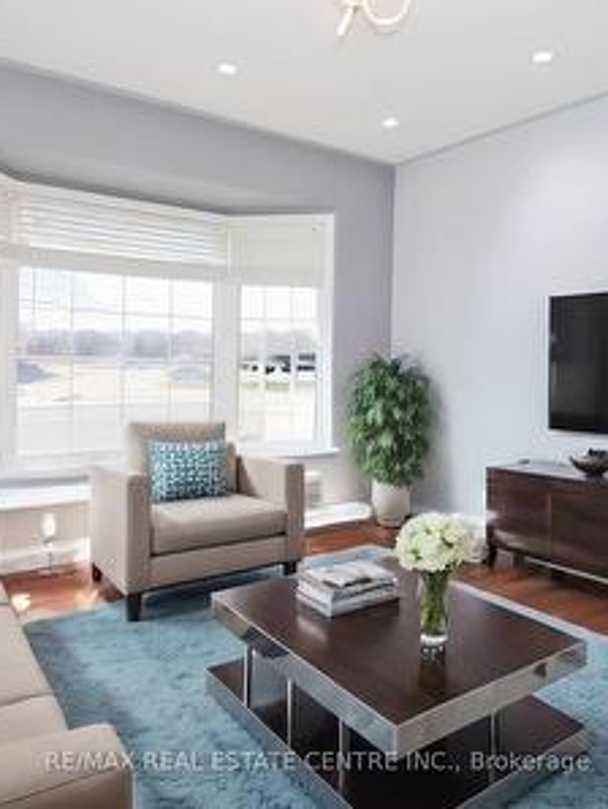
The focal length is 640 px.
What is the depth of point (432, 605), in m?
1.912
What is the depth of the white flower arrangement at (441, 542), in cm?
187.4
